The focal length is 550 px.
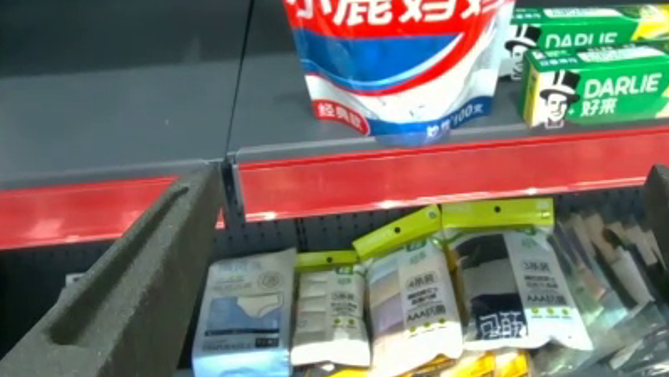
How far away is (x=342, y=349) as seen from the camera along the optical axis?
78.7 cm

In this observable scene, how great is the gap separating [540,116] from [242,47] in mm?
274

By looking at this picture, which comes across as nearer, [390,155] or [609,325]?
[390,155]

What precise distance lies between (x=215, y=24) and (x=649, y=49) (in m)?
0.380

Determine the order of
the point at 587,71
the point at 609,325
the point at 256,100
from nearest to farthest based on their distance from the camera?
the point at 587,71 → the point at 256,100 → the point at 609,325

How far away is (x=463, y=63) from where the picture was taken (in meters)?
0.347

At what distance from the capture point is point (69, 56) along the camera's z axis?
0.510 metres

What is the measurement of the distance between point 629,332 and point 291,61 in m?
0.701

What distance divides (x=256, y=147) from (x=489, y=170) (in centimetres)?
17.2

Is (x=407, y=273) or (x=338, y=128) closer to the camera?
(x=338, y=128)

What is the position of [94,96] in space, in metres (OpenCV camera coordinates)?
(-0.192, -0.074, 0.461)

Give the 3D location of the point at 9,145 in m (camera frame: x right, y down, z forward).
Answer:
(-0.239, -0.032, 0.426)

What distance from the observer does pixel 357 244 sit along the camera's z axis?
2.774 feet

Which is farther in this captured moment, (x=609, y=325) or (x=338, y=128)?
(x=609, y=325)

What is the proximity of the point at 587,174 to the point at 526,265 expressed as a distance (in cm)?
41.7

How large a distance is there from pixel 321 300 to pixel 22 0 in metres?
0.524

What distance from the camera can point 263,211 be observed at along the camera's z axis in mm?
414

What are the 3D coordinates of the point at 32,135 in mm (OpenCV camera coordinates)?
(-226, -40, 432)

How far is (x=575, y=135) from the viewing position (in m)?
0.371

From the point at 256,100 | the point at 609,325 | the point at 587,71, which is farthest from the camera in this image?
the point at 609,325

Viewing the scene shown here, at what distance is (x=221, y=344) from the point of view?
2.509ft

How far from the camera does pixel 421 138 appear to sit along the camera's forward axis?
0.383 meters

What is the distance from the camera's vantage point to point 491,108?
394 mm
